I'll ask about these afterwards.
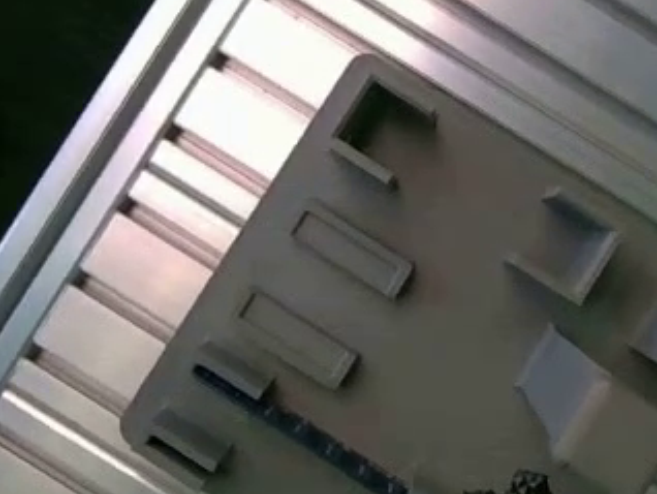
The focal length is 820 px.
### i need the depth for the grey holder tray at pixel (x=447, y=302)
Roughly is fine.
15 in

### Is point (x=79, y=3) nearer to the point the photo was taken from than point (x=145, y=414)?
No

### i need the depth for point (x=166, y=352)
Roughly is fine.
15 in

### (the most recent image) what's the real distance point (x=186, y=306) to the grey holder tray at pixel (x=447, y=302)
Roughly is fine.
5 in

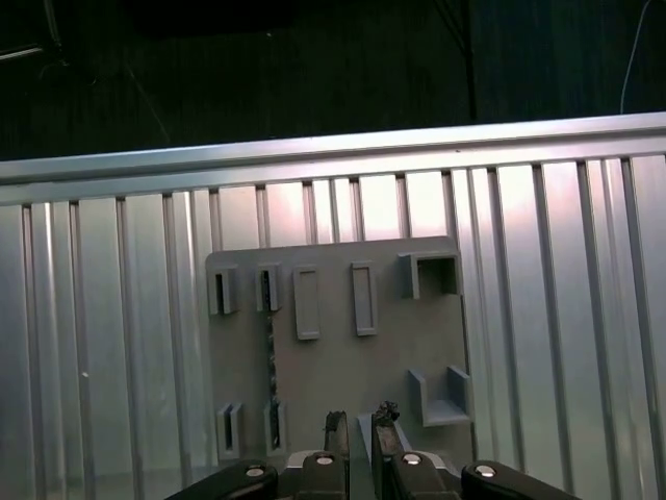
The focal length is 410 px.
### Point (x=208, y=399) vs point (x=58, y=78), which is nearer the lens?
Point (x=208, y=399)

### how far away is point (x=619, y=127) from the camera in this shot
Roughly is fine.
14 in

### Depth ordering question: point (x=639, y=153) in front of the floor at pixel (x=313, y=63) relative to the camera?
Yes

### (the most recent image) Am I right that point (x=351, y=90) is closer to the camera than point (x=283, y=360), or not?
No

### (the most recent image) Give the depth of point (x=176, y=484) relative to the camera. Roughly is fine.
13 in

